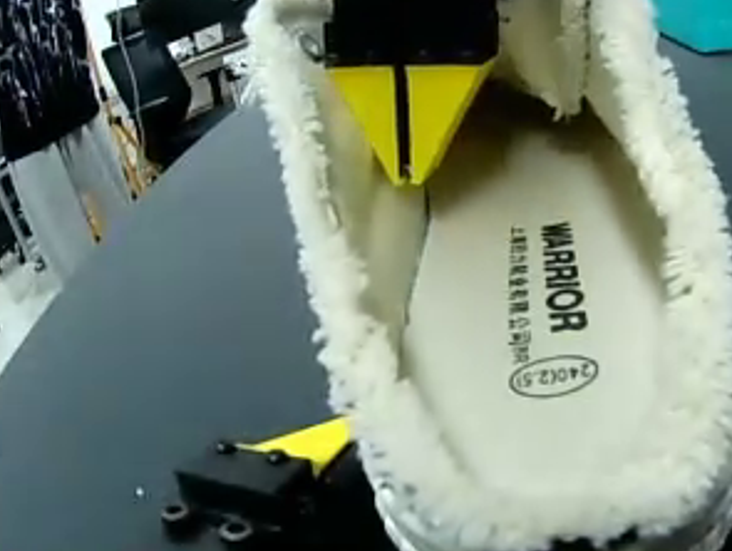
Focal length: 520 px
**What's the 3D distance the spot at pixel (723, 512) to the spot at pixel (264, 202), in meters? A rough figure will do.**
0.27 m

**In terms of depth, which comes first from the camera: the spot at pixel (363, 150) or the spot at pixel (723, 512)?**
the spot at pixel (723, 512)

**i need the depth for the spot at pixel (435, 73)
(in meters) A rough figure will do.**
0.13 m

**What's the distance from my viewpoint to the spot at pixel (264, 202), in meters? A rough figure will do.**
0.29 m

